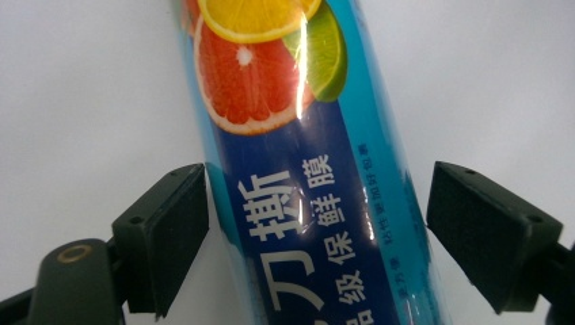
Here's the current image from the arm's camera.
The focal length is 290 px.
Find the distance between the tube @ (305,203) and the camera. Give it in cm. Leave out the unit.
6.5
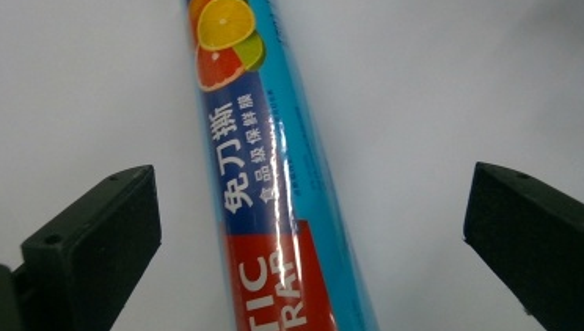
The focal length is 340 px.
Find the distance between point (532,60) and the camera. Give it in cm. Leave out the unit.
22.4
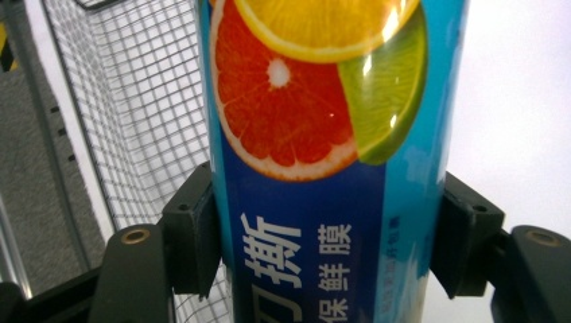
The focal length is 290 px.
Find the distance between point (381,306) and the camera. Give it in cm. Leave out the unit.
6.9
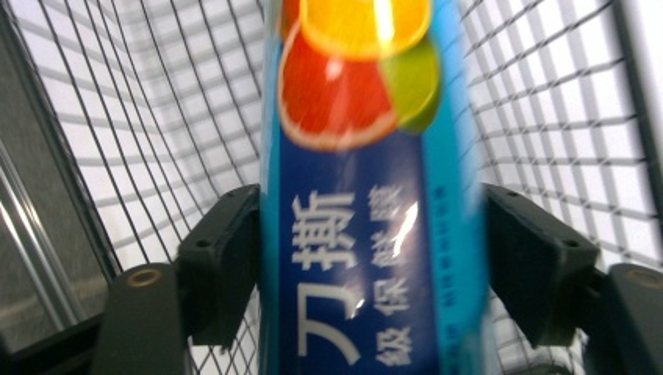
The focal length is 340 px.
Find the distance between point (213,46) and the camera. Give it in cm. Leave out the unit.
16.0
